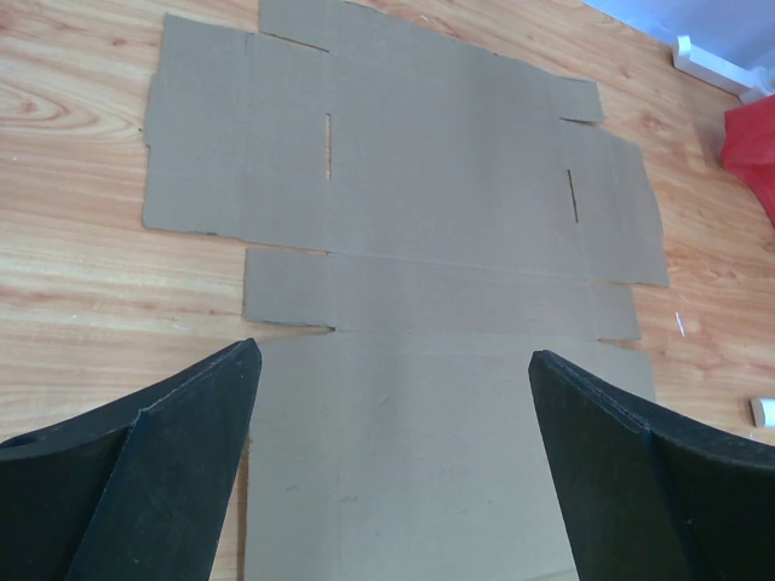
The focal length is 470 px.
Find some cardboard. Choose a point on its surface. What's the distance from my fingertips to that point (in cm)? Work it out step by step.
Where the fingertips would meet: at (392, 353), depth ≈ 14.9 cm
Cardboard: at (348, 293), depth ≈ 34.8 cm
Ahead = object depth − fingertip depth = 34.8 − 14.9 = 19.9 cm
Right of the fingertips ≈ -3.4 cm
Down from the fingertips ≈ -2.0 cm
Total distance = √(ahead² + right² + down²) = √(19.9² + (-3.4)² + (-2.0)²) = 20.3 cm
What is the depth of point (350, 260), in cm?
35.6
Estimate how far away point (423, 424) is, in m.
0.344
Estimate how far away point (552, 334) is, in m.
0.419
